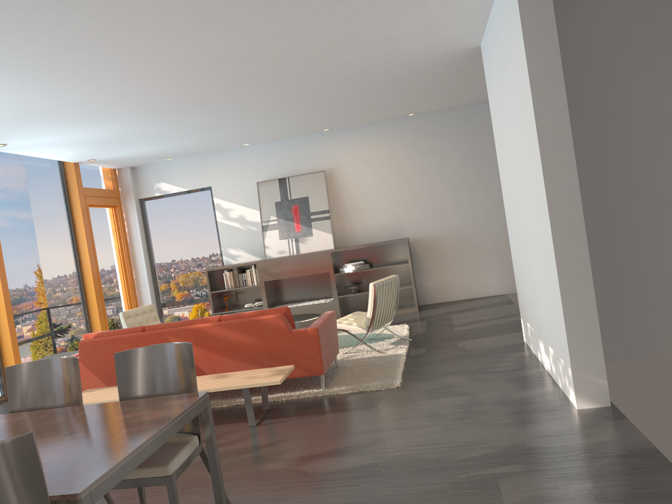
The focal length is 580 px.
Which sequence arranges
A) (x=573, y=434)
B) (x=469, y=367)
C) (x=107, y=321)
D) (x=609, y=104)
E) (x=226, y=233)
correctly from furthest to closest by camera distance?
(x=226, y=233) → (x=107, y=321) → (x=469, y=367) → (x=609, y=104) → (x=573, y=434)

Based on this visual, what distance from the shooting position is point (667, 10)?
185 inches

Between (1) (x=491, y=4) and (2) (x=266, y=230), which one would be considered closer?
(1) (x=491, y=4)

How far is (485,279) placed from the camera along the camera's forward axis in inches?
379

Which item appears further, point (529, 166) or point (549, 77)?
point (529, 166)

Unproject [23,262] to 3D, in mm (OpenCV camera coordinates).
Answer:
(-4278, 209, 7978)

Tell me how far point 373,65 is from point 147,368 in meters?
4.18

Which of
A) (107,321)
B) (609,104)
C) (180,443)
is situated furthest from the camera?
(107,321)

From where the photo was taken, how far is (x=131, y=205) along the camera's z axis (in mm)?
10407

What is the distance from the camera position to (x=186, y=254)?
10508 millimetres

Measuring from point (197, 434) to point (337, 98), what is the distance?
5.31m

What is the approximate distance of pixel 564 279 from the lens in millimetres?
3944

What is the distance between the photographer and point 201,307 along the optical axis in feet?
34.5

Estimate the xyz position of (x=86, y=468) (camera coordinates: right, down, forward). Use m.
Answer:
(-0.95, 0.84, 2.21)

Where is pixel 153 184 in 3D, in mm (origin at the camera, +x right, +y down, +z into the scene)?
(-3273, -1129, 10458)

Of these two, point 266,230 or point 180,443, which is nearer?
point 180,443

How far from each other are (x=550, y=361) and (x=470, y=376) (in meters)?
0.72

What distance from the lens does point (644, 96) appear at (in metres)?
4.77

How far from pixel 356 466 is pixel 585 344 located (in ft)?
5.72

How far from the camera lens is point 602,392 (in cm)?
394

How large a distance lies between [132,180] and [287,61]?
19.0 feet

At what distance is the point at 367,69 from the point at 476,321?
352 centimetres

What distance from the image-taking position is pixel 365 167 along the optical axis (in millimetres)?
9840
